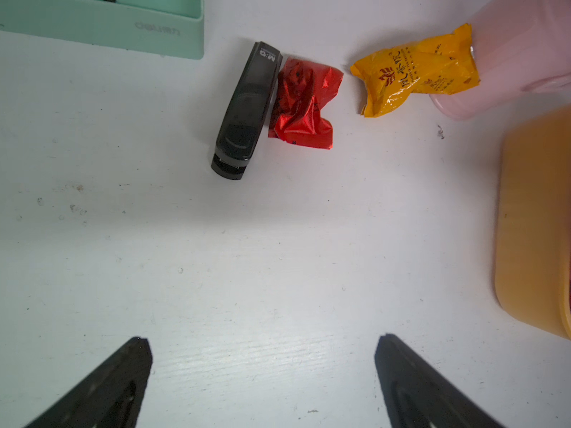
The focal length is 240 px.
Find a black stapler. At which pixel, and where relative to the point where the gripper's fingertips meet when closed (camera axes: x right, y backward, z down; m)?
(247, 110), offset (-0.021, -0.082, -0.122)

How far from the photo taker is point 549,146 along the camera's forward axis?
0.888 ft

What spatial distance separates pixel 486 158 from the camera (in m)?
0.31

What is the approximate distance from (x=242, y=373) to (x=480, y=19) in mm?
368

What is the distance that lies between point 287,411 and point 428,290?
185 mm

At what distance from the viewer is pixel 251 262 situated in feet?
0.70

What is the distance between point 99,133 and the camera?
0.588 ft

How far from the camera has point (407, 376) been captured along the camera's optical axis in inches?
3.18

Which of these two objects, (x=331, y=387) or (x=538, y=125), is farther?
(x=538, y=125)

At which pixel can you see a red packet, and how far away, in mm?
(304, 103), 197 mm

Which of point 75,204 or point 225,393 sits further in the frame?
point 225,393

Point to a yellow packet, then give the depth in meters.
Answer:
(415, 71), 0.225 meters

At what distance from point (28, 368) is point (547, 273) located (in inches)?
17.82

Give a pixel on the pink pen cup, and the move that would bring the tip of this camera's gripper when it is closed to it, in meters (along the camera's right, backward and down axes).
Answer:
(535,55), offset (0.209, -0.115, -0.170)

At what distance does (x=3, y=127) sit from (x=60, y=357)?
0.544ft

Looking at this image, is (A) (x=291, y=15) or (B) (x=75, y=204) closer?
(B) (x=75, y=204)

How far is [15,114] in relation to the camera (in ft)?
0.53

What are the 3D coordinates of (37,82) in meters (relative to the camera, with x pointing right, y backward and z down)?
(-0.191, -0.167, -0.095)

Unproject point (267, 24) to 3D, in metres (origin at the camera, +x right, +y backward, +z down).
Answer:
(-0.019, -0.229, -0.171)

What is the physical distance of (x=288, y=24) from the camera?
236 millimetres

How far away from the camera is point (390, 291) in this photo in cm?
25.8

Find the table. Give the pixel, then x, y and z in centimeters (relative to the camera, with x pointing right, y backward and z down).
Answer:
(260, 241), at (-2.4, -21.7, 2.3)
